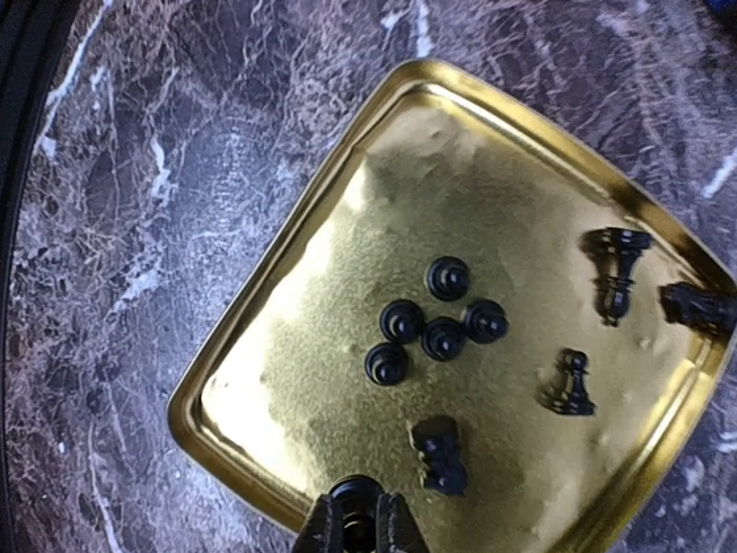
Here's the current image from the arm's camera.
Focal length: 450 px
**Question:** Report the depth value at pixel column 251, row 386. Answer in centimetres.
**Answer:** about 16.1 cm

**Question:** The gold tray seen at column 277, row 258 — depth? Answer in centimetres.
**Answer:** about 16.3 cm

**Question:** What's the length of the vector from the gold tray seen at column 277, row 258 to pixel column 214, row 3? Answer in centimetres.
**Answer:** about 12.9 cm

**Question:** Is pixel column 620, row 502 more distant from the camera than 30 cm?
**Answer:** no

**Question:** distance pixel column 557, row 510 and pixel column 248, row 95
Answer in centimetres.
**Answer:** about 21.1 cm

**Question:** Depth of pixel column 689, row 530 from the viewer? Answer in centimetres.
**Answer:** about 14.9 cm

